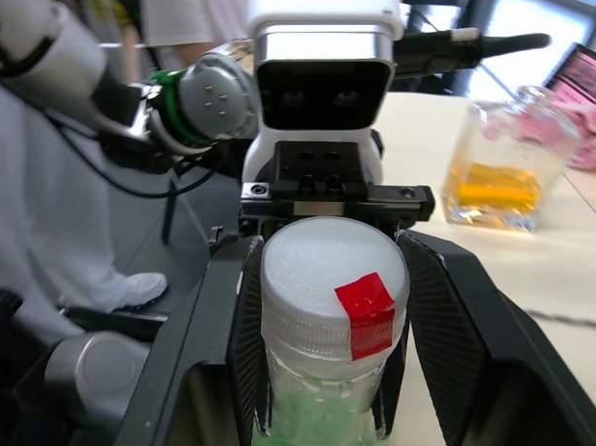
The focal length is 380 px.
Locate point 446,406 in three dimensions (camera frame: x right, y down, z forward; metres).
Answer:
(0.028, 0.034, 0.070)

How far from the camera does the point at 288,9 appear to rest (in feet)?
0.327

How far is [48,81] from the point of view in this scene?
24.0cm

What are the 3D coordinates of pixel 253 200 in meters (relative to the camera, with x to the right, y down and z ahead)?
(-0.015, -0.008, 0.132)

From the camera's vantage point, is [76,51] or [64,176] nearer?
[76,51]

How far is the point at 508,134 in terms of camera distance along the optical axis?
1.160 feet

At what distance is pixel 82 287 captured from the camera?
39.67 inches

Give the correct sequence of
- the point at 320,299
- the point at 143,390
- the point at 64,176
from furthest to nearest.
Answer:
1. the point at 64,176
2. the point at 320,299
3. the point at 143,390

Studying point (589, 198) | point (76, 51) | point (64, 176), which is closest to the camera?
point (76, 51)

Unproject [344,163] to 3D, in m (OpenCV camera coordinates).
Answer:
(0.017, -0.022, 0.140)

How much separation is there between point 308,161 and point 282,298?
0.071 metres

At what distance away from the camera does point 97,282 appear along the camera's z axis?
1.030m

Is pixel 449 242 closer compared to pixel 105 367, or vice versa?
pixel 449 242

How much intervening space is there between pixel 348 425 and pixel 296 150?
9.4 cm

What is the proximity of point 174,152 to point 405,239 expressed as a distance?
0.242 meters

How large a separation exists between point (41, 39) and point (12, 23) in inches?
0.66

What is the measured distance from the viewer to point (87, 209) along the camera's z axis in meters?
0.890

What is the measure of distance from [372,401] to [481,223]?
334 millimetres

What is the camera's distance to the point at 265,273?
8.9 cm

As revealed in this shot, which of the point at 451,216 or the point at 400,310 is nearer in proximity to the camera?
the point at 400,310

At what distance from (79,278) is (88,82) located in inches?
34.55

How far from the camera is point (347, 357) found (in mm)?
84

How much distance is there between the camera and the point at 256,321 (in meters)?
0.087
